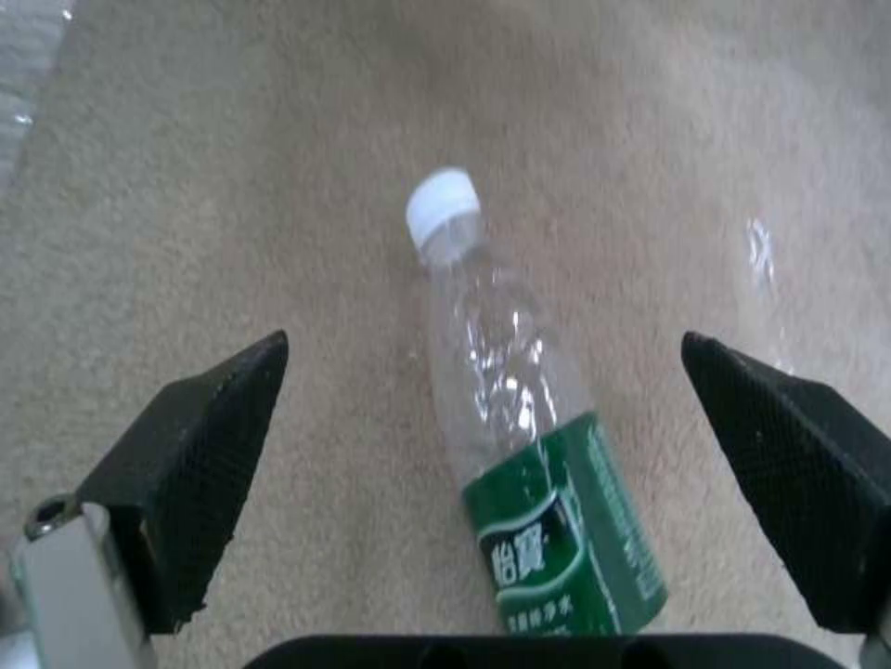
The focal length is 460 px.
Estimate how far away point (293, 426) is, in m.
0.18
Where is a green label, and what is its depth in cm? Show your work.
Position in the image: (574, 570)
Edges: (489, 571), (634, 513)
Size in the image = √((634 - 489)² + (571 - 513)²) = 156 px
True size ≈ 5.1 cm
Depth = focal length · true size / size in the image = 460 · 5.1 / 156 = 15.0 cm
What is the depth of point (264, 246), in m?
0.20
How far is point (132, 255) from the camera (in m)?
0.18
